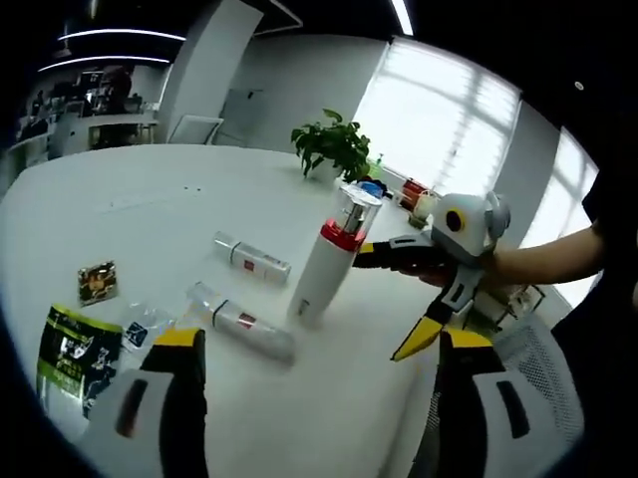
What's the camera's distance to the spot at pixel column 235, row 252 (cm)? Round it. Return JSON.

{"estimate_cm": 27}

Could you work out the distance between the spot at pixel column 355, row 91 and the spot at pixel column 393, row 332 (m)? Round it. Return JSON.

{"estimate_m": 2.67}

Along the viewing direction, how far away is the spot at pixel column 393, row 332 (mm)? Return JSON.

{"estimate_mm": 281}

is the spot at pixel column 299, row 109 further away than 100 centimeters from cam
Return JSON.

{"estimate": true}

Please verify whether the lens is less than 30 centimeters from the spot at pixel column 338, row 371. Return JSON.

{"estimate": true}

